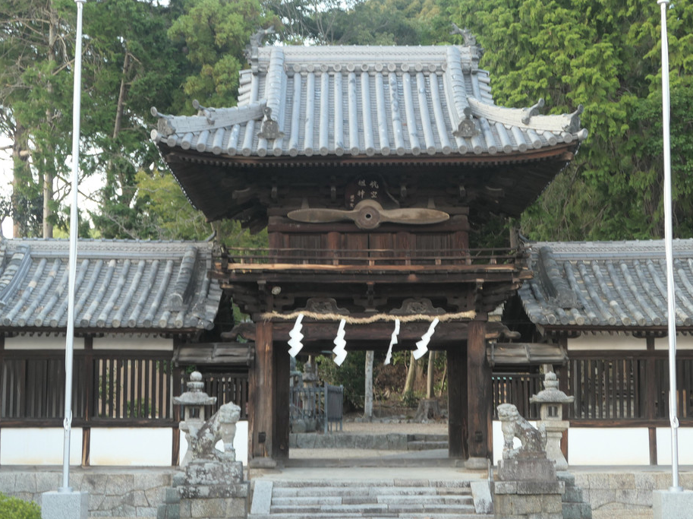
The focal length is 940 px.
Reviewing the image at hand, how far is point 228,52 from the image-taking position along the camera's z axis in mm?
39018

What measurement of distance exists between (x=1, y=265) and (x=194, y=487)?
788 centimetres

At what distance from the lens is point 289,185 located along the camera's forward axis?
57.0 feet

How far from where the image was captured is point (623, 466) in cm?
1746

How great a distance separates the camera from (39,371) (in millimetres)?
17577

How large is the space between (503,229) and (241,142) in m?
15.7

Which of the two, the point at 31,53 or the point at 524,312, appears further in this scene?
the point at 31,53

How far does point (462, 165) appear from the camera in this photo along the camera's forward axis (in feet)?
54.2

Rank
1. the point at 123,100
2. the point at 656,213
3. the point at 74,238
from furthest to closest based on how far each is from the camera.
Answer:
1. the point at 123,100
2. the point at 656,213
3. the point at 74,238

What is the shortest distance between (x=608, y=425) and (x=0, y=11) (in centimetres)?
3120

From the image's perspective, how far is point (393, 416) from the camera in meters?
36.9

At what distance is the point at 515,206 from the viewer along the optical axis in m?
19.5

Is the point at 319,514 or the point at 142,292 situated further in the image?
the point at 142,292

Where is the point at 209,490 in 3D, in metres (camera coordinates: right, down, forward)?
(-1.89, 3.18, 13.08)

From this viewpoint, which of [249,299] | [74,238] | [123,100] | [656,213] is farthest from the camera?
[123,100]

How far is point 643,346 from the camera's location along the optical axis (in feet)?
58.7

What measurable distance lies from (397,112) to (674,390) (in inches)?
297

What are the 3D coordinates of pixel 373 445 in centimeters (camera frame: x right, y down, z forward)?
(77, 539, 2742)

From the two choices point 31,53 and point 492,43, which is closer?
point 492,43

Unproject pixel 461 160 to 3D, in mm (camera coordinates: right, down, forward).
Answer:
(1969, -1695, 16180)

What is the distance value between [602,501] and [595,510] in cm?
22

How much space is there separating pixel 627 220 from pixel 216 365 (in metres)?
16.1

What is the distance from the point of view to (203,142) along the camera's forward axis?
1622cm
